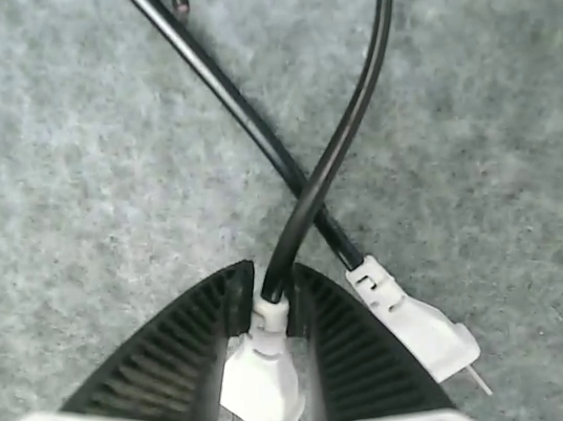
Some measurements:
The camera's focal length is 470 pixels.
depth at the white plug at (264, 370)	131 mm
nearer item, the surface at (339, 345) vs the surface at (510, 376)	the surface at (339, 345)
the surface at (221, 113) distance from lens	128 mm
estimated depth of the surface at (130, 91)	128 mm
